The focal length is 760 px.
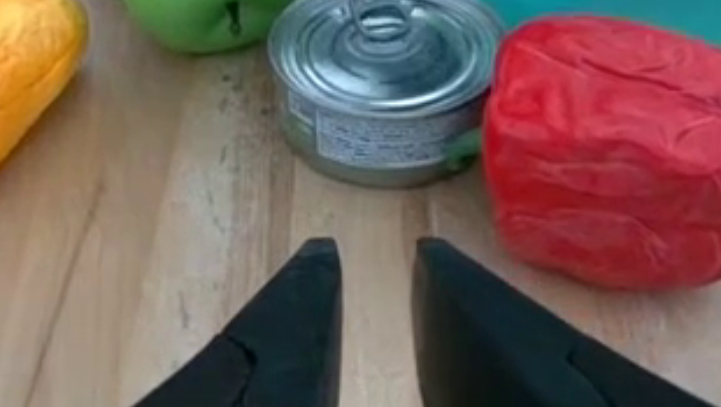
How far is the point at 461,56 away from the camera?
0.854 feet

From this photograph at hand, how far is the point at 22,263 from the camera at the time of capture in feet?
0.790

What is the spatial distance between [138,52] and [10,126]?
0.080 meters

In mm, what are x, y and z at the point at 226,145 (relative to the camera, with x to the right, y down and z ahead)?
(-51, -22, 280)

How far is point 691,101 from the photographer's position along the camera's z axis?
0.199 metres

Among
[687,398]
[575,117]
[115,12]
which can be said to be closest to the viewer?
[687,398]

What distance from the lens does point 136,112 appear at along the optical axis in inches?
11.49

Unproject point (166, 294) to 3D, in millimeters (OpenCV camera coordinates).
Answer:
(-61, 28, 234)

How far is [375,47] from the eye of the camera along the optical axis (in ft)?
0.871

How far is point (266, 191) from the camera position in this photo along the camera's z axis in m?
0.263

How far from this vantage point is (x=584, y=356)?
0.235 feet

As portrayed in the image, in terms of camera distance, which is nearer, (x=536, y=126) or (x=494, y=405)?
(x=494, y=405)

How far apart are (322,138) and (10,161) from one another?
12.0 centimetres

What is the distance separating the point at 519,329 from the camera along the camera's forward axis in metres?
0.078

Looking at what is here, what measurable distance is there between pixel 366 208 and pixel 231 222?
0.151ft

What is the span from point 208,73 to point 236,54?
1.6cm

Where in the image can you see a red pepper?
[626, 150]
